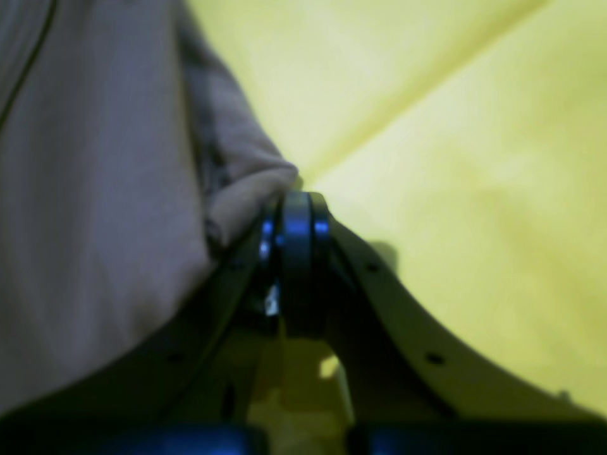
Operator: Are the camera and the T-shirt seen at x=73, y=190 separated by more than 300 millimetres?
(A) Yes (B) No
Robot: (B) No
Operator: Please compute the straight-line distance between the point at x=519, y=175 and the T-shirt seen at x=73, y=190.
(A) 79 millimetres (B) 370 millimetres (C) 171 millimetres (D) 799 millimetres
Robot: (C) 171 millimetres
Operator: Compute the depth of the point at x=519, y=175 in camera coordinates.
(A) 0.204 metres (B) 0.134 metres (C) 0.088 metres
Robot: (B) 0.134 metres
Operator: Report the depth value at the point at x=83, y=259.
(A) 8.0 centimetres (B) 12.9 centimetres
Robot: (B) 12.9 centimetres
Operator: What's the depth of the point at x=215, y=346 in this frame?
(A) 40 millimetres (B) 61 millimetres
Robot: (B) 61 millimetres
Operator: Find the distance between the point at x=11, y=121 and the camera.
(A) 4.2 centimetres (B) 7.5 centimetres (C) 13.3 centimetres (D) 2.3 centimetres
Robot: (C) 13.3 centimetres
